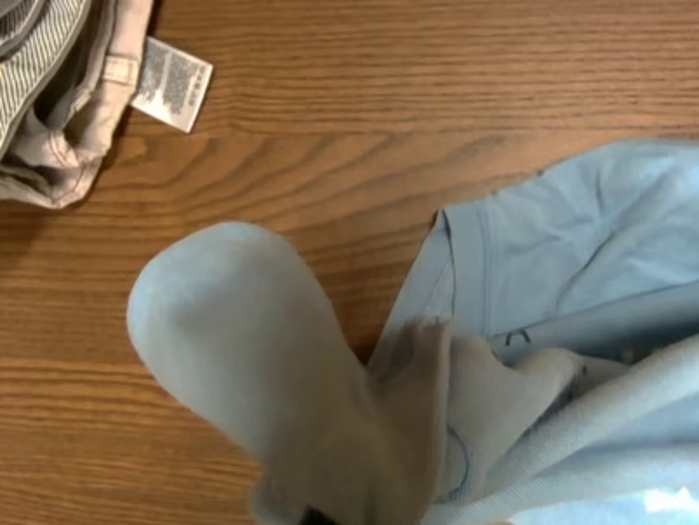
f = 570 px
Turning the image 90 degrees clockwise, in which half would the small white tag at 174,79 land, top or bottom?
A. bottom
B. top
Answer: B
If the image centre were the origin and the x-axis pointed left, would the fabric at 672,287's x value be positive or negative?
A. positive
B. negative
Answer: B
